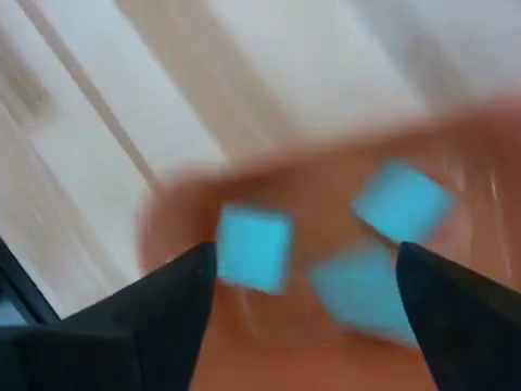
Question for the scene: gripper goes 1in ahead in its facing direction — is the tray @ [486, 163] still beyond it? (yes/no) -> Yes
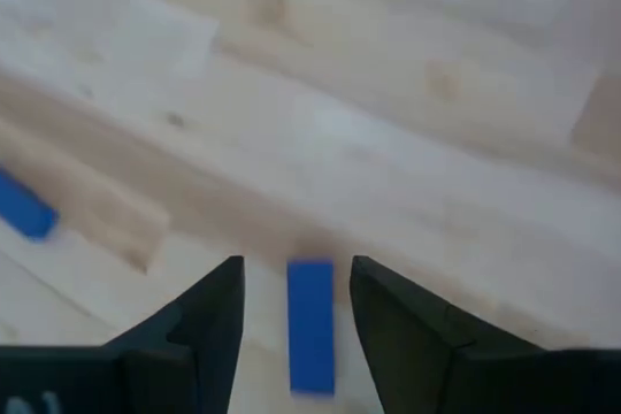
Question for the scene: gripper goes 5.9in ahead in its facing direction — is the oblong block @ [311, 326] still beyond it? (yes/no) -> No
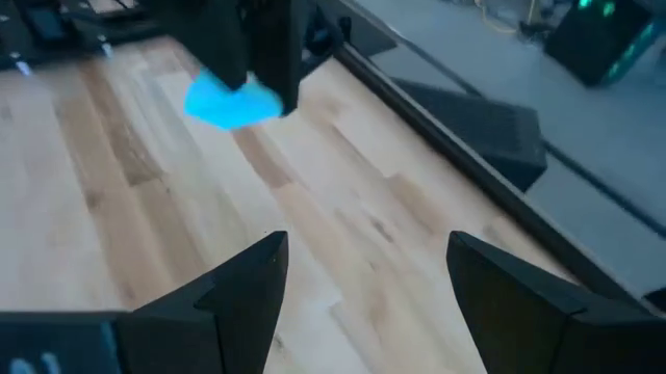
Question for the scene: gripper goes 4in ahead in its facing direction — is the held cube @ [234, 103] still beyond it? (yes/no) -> No
